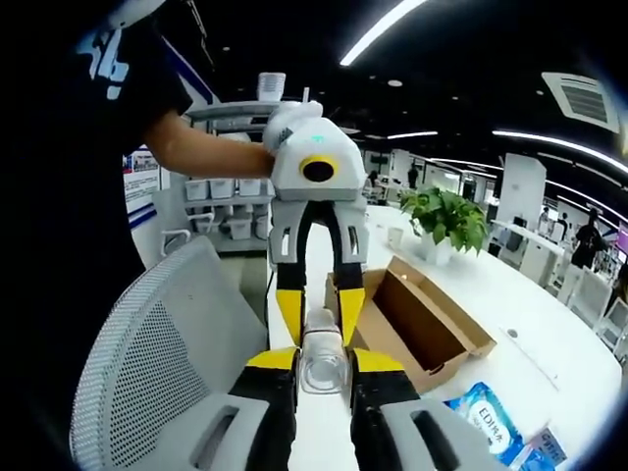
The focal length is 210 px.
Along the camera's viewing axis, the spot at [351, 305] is 6.2 in out.
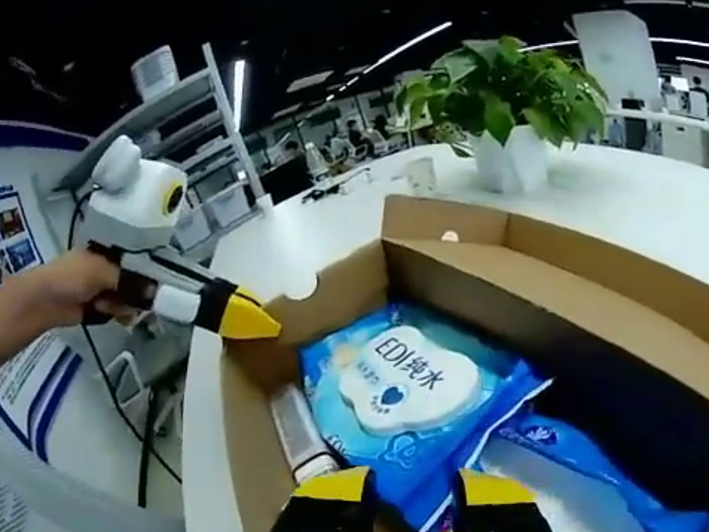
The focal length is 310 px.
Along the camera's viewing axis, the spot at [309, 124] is 236.6 in out.
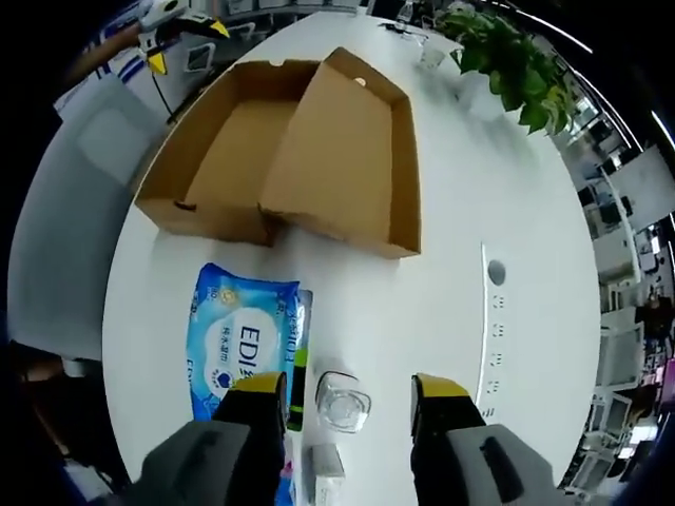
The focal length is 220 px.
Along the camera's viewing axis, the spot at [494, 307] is 10.7 in out.
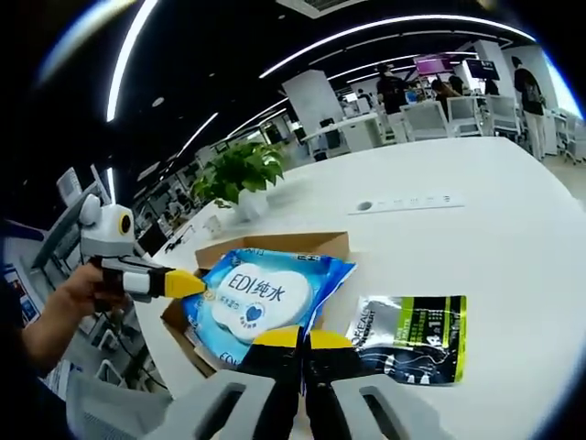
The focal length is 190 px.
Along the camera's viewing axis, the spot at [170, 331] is 10.2 in out.
